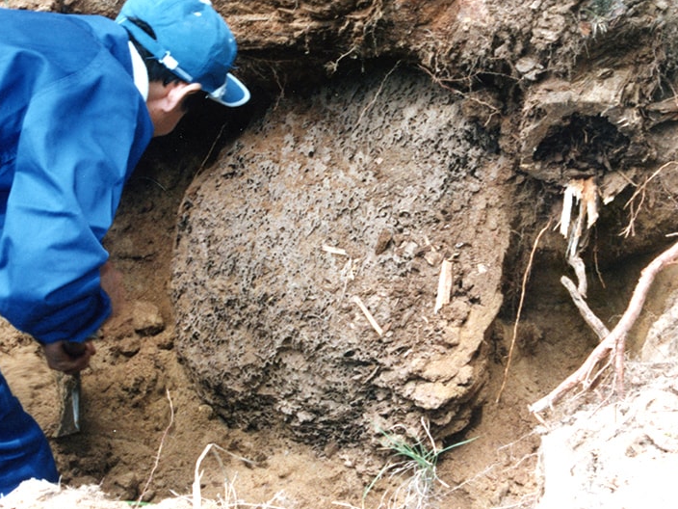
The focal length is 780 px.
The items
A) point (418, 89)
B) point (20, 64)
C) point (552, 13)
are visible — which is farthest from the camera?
point (418, 89)

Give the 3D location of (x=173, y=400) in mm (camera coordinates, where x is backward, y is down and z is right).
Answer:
(-2759, 518, -587)

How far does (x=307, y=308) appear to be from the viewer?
2493mm

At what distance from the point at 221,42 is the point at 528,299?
1.29 meters

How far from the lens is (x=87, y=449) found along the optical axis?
254 centimetres

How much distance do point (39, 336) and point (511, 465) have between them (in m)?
1.35

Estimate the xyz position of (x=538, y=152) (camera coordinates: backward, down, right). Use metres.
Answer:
(-2.34, -0.31, 0.60)

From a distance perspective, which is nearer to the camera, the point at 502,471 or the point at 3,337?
the point at 502,471

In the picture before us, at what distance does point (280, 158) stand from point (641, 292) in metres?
1.36

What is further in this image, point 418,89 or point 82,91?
point 418,89

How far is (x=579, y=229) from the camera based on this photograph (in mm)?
2319

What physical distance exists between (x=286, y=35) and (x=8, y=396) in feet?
4.42

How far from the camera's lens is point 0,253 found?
164cm

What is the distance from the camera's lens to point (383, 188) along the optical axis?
254 cm

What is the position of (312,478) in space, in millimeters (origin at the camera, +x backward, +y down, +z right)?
(-2452, 704, -83)

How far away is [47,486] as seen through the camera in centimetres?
162

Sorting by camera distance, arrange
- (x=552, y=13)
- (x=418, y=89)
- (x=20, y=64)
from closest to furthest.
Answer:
(x=20, y=64) → (x=552, y=13) → (x=418, y=89)

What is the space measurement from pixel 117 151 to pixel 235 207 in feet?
3.26

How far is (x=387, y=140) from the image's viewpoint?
258cm

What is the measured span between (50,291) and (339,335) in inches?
39.7

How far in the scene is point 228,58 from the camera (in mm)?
2075

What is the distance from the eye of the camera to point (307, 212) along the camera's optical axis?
261 cm

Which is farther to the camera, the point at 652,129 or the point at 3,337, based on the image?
the point at 3,337
